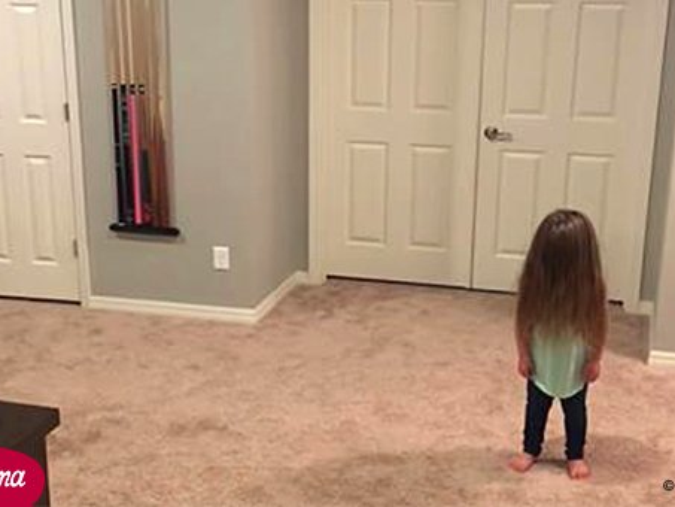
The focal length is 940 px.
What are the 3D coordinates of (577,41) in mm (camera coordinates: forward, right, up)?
(4577, 1173, 1039)

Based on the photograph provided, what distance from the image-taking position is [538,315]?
2.88 m

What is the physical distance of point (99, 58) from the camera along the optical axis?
173 inches

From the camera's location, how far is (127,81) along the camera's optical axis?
4.39m

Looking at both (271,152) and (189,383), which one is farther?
(271,152)

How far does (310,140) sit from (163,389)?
5.94 feet

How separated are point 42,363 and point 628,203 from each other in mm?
2882

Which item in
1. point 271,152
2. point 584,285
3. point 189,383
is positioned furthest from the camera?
point 271,152

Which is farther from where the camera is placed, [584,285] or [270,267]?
[270,267]

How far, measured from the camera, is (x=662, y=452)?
321cm

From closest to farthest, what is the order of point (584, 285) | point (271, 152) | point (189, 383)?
point (584, 285) < point (189, 383) < point (271, 152)

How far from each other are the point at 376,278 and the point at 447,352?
1.14m

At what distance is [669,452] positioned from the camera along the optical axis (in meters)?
3.21

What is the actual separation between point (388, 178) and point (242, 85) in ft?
3.64

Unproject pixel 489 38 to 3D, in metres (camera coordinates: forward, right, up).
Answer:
(4.69, 0.76, 1.08)

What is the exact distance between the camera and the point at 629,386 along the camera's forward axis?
3.78 m

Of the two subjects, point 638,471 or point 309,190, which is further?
point 309,190

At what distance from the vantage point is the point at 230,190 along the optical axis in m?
4.43

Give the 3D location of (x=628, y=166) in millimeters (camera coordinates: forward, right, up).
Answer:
(4639, 1443, 433)

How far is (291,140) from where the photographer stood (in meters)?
4.86

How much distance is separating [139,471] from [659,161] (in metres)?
2.89

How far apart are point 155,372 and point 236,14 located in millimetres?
1602

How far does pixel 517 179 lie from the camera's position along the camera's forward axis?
191 inches
